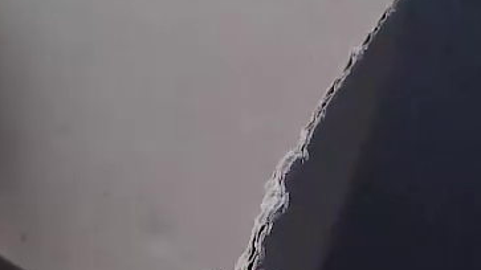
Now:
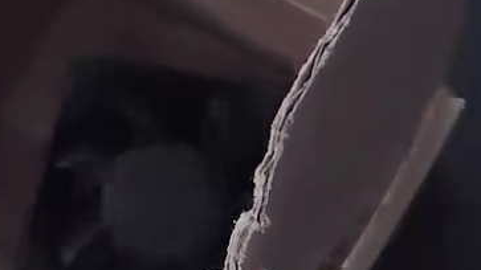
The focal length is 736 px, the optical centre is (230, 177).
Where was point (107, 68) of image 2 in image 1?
out of view
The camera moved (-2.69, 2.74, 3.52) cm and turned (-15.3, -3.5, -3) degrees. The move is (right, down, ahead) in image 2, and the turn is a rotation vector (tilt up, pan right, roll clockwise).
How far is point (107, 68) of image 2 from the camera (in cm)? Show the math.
Match in image 1: out of view, so can't triangulate
Depth ≈ 26.6 cm
